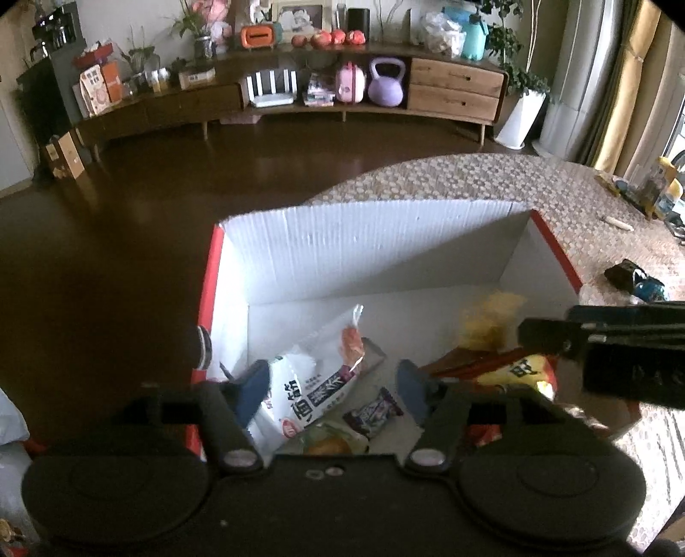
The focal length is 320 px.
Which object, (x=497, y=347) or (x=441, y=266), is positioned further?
(x=441, y=266)

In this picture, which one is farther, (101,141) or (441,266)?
(101,141)

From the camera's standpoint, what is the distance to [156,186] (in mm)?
1358

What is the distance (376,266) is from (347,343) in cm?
8.1

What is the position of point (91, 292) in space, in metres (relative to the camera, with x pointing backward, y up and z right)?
(-0.994, -0.002, -0.966)

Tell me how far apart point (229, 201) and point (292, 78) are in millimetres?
816

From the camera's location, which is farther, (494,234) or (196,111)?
(196,111)

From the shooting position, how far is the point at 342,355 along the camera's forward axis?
0.247 m

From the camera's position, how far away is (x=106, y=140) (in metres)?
1.477

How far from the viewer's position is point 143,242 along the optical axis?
1139 mm

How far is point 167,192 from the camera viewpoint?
1.323 metres

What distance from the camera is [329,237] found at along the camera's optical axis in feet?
0.858

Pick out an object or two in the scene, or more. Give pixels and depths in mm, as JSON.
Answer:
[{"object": "purple wrapper", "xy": [373, 411], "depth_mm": 242}, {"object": "white snack bag", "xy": [313, 381], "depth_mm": 235}, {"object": "yellow bag", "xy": [488, 317], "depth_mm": 223}]

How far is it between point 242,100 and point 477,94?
4.002 ft

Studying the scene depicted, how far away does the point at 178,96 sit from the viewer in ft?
4.333

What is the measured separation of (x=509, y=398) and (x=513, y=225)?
23.5cm

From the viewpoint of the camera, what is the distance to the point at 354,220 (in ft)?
0.825

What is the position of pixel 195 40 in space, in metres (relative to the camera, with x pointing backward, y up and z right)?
(-1.166, 1.326, -0.738)
